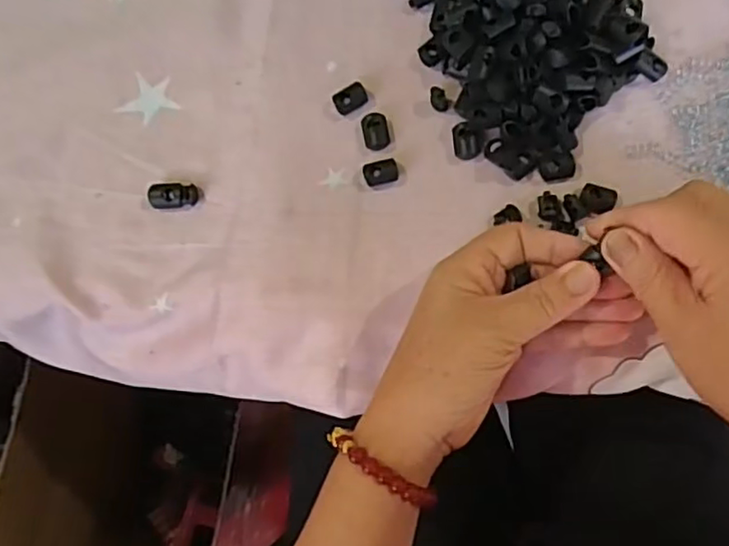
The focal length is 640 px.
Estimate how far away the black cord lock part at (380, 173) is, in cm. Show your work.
Endpoints: (363, 177), (399, 168)
Physical size ≈ 2.2 cm
Size in the image = √((399 − 363)² + (177 − 168)²) = 37 px
Distance = focal length × physical size ÷ size in the image = 640 × 2.2 ÷ 37 = 38.1 cm
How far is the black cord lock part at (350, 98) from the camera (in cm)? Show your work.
Endpoints: (335, 108), (366, 89)
Physical size ≈ 2.2 cm
Size in the image = √((366 − 335)² + (108 − 89)²) = 36 px
Distance = focal length × physical size ÷ size in the image = 640 × 2.2 ÷ 36 = 39.1 cm
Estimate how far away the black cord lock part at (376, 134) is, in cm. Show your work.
Endpoints: (376, 112), (376, 151)
Physical size ≈ 2.4 cm
Size in the image = 151 − 112 = 39 px
Distance = focal length × physical size ÷ size in the image = 640 × 2.4 ÷ 39 = 39.4 cm
